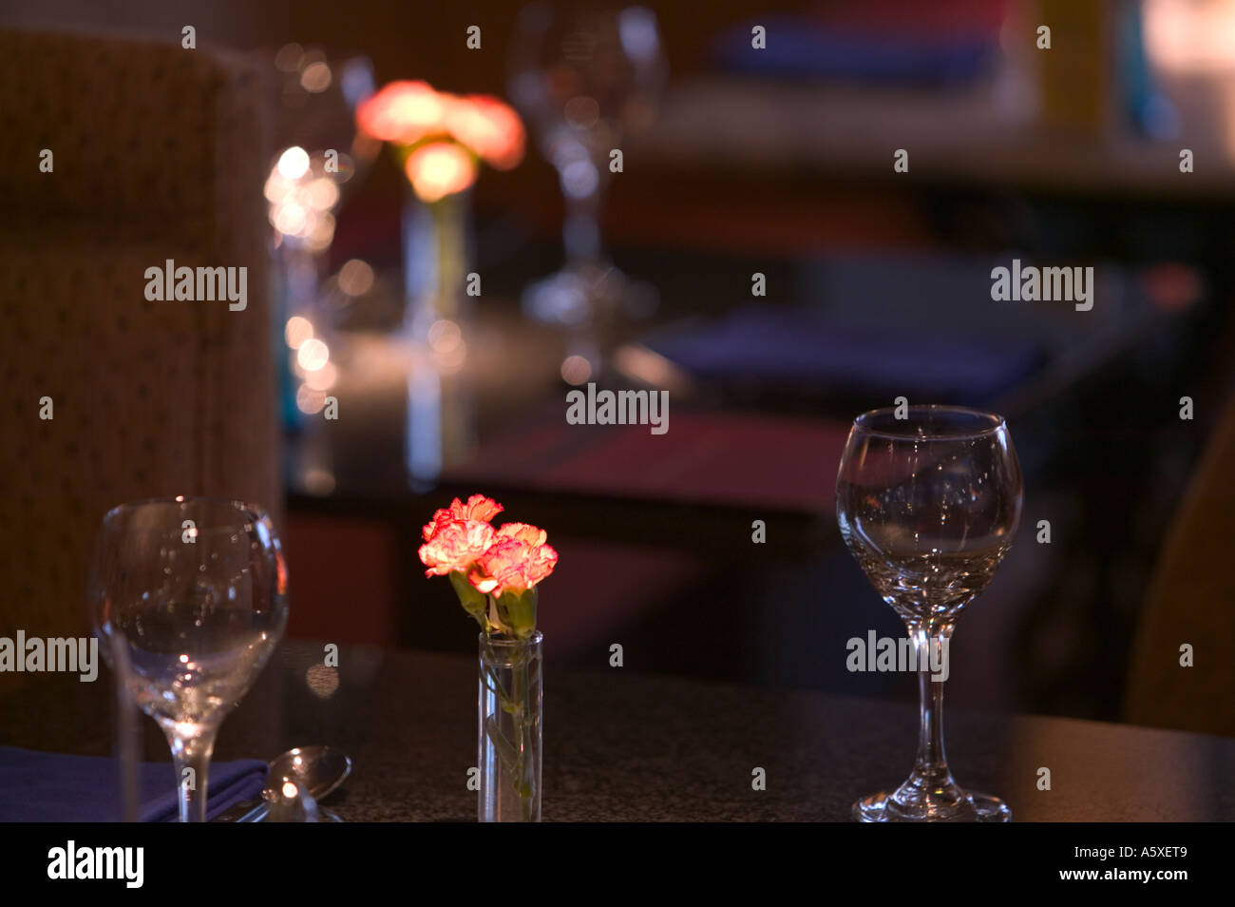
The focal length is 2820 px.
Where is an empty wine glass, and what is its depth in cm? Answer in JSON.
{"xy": [929, 563], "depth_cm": 120.5}
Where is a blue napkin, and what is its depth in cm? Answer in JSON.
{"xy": [851, 356], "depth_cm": 199.7}
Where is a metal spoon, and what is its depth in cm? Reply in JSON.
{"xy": [296, 770], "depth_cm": 125.5}
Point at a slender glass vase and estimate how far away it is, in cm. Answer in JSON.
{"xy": [509, 729], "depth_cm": 117.7}
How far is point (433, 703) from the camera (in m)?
1.365
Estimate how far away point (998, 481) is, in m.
1.201
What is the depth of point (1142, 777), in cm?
127.2
